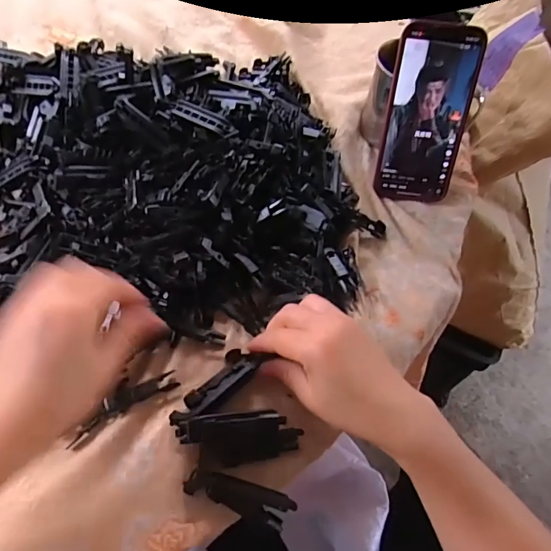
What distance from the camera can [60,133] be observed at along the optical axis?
42.6 cm

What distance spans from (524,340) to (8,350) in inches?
33.31

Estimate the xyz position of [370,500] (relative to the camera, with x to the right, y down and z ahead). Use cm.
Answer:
(12.5, 29.4, 56.2)

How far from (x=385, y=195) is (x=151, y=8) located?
17.79 inches

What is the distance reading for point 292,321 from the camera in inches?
12.88

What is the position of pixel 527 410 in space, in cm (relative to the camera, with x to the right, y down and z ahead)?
(62.7, 33.6, 107.1)

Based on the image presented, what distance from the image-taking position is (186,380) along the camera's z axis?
340 millimetres

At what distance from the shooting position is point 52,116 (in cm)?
43.5

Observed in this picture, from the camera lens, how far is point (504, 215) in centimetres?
70.2

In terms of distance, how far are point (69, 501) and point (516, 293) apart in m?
0.752

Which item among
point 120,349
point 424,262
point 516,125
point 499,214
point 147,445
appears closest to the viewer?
point 120,349

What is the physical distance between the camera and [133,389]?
1.065 feet

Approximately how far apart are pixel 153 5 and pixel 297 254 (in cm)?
47.4

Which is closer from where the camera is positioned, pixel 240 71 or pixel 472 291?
pixel 240 71

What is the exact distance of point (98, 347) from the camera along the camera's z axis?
0.260m

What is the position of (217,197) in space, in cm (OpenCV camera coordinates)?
(-5.0, -6.8, 37.1)

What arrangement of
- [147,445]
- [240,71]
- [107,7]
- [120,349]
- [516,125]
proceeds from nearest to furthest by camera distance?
1. [120,349]
2. [147,445]
3. [516,125]
4. [240,71]
5. [107,7]

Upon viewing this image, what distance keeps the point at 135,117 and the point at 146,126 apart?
0.013m

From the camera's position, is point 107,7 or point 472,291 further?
point 472,291

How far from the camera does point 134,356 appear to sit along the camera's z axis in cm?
34.3

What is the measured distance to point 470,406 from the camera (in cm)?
107.3

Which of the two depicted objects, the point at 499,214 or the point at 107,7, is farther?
the point at 499,214

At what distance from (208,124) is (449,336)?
66.4 centimetres
